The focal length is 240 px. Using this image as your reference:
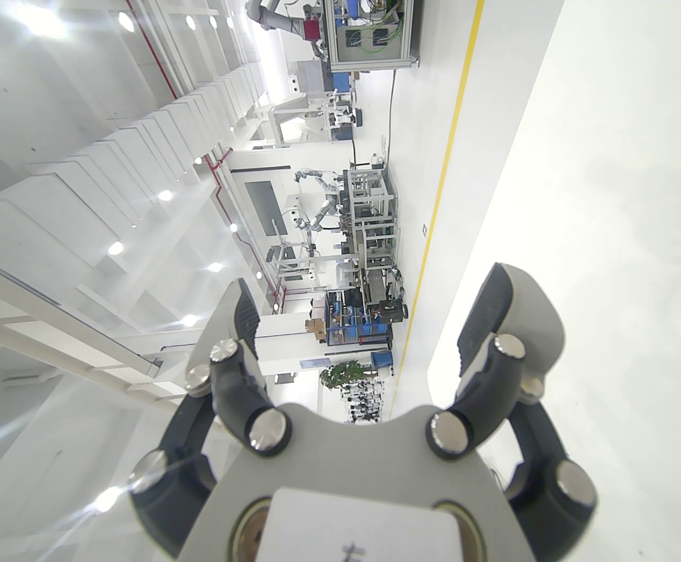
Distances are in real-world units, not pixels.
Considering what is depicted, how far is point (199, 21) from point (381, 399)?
975.0 cm

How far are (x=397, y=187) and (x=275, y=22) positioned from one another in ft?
8.106

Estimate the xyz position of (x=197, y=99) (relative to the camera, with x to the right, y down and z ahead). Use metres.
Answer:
(-2.957, -2.957, 4.287)

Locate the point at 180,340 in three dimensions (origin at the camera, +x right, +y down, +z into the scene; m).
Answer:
(-3.589, 1.548, 4.691)

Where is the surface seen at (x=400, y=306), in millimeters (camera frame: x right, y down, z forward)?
(693, 777, 4197)

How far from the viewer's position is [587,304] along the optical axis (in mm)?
225

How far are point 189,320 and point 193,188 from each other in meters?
2.808

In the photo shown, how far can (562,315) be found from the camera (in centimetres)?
25.3

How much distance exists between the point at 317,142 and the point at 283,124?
1.006m

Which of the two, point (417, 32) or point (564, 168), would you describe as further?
point (417, 32)

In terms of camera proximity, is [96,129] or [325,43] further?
[96,129]

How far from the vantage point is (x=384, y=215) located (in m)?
4.259

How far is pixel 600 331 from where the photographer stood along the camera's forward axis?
215 millimetres

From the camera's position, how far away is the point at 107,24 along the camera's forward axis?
11.364ft

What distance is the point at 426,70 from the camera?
2.266 metres

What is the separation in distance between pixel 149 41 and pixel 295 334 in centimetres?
640.3

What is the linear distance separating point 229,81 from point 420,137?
4887 millimetres

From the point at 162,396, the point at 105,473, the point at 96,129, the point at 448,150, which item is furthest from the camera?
the point at 162,396

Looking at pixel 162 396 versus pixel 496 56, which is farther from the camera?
pixel 162 396

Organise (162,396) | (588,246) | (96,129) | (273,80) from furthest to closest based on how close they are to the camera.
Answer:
(273,80)
(162,396)
(96,129)
(588,246)

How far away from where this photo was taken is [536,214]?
27.6 cm

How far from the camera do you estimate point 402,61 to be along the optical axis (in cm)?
244.4

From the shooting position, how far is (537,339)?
0.077 meters
